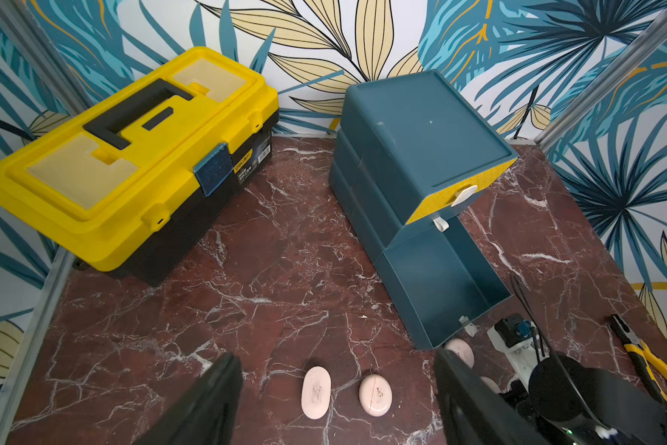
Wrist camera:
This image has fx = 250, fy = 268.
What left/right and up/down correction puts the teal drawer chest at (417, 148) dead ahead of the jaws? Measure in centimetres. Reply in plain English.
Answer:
11.0 cm right and 1.0 cm up.
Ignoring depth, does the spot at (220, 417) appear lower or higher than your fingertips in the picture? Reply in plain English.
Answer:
The spot at (220, 417) is lower in the picture.
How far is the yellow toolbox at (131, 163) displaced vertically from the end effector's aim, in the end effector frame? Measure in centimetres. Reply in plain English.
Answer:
Offset is 0.2 cm up.
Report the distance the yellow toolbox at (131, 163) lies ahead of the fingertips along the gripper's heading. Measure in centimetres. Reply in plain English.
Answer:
24.3 cm or so.
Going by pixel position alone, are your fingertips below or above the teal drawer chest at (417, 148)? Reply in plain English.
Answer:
The fingertips appear below the teal drawer chest at (417, 148) in the image.
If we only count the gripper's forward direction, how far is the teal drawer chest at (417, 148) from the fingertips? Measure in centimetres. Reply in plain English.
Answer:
28.4 cm in the pointing direction.
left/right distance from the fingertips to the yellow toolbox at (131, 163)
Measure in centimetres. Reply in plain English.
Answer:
Maybe 25.2 cm left.
